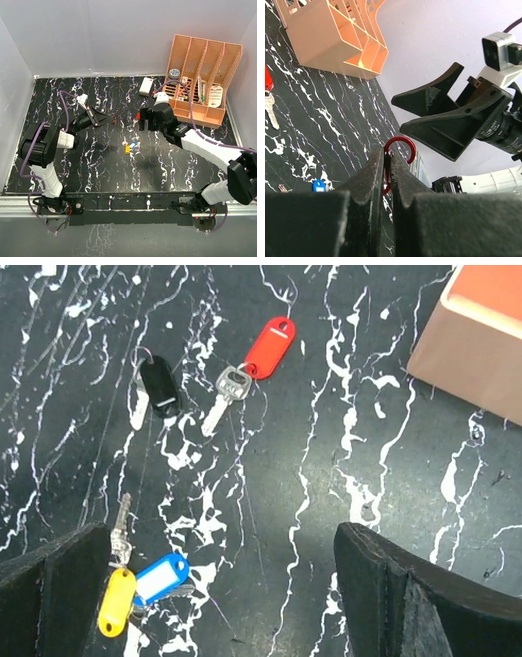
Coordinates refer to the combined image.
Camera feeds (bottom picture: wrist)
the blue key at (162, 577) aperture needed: 1 inch
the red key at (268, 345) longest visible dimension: 2 inches
